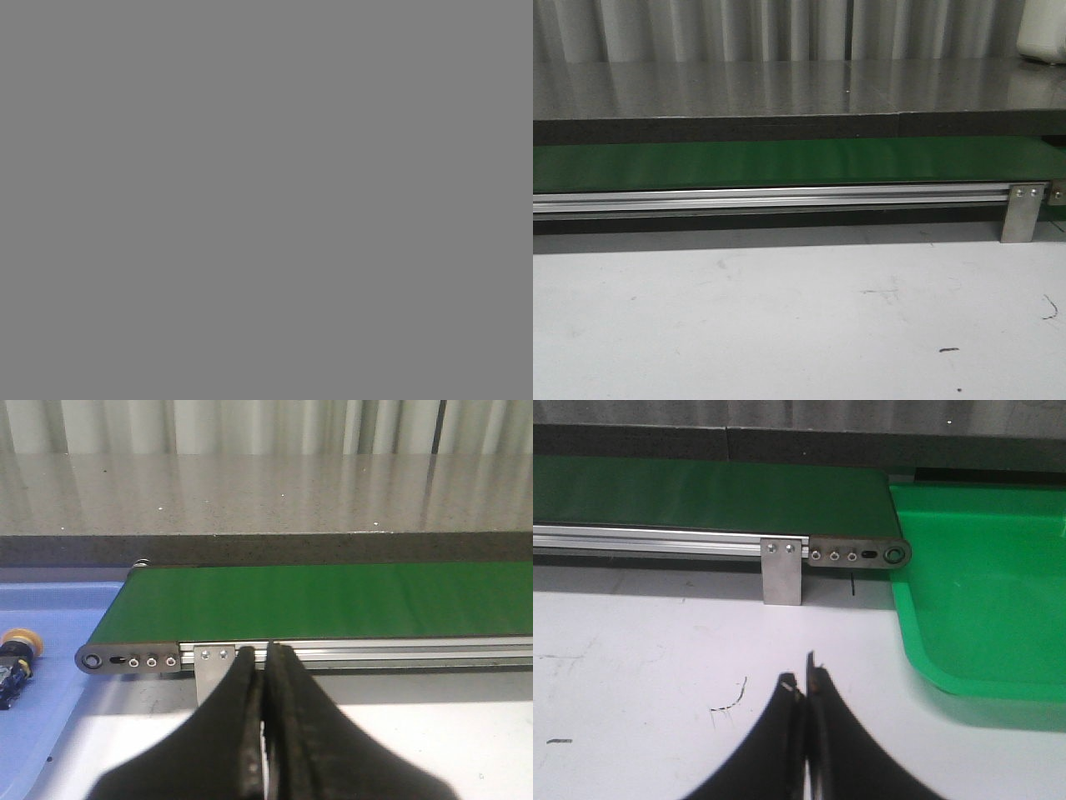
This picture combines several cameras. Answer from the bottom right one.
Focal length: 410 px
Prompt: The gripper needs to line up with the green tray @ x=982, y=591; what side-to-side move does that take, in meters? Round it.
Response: Right: 0.17 meters

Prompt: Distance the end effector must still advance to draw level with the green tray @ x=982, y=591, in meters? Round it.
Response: 0.26 meters

